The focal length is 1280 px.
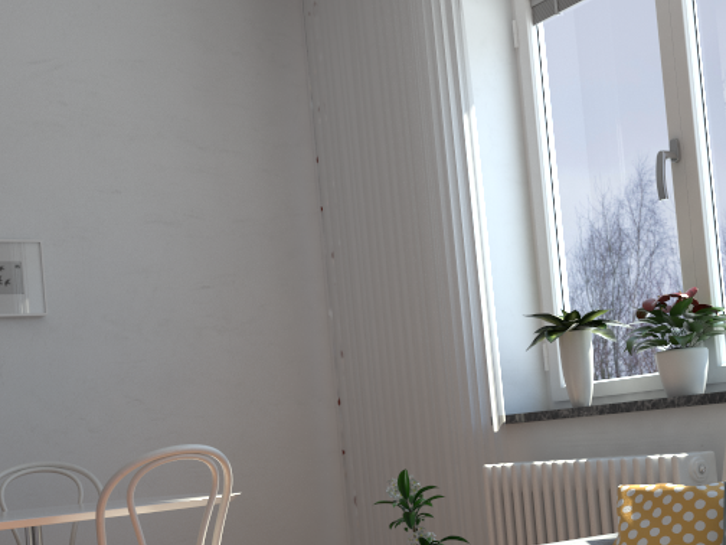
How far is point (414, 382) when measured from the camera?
15.0ft

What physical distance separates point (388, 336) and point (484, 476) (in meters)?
0.89

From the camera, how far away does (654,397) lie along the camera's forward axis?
3955 millimetres

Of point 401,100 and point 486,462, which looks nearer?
point 486,462

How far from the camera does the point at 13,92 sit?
15.6 ft

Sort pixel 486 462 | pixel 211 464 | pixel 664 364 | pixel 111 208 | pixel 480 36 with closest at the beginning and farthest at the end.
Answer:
pixel 211 464 → pixel 664 364 → pixel 486 462 → pixel 480 36 → pixel 111 208

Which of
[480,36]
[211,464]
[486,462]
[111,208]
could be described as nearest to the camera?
[211,464]

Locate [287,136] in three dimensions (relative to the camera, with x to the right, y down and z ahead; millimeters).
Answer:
(-306, -550, 5311)

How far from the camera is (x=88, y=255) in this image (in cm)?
479

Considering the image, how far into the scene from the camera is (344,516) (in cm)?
516

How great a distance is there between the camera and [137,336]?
190 inches

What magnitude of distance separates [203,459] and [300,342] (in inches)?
77.5

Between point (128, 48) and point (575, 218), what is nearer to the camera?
point (575, 218)

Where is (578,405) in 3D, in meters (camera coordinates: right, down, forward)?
(0.67, 0.42, 3.95)

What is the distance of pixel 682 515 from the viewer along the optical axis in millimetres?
2677

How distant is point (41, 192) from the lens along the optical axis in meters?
4.74

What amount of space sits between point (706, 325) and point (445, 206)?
107 cm

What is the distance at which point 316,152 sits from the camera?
5369 millimetres

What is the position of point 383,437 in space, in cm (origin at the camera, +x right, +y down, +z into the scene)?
(8, 62, 476)

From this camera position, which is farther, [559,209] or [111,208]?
[111,208]

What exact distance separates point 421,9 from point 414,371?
1264 mm

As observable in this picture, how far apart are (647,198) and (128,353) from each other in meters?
2.01
